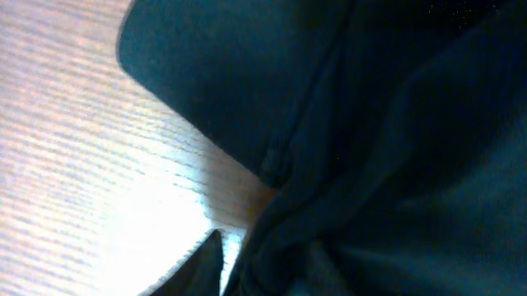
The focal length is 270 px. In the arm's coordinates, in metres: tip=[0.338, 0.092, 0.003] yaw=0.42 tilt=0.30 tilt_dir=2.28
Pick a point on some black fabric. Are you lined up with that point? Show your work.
Black fabric: pixel (357, 94)
Going straight down, the gripper lands at: (265, 227)
Error right in the picture ~ 0.032 m
Error up in the picture ~ 0.052 m
Picture right, in the arm's axes = (cos(yaw), sin(yaw)) = (cos(0.42), sin(0.42)) = (0.913, 0.408)
Picture up, in the arm's axes = (-sin(yaw), cos(yaw)) = (-0.408, 0.913)
Move = error right * picture right + error up * picture up = 0.032 * (0.913, 0.408) + 0.052 * (-0.408, 0.913) = (0.008, 0.061) m
Target = tip + move = (0.338, 0.092) + (0.008, 0.061) = (0.346, 0.153) m
Length of the move = sqrt(0.008**2 + 0.061**2) = 0.062 m
Lined up (within 0.02 m)? 0.062 >= 0.02, so no
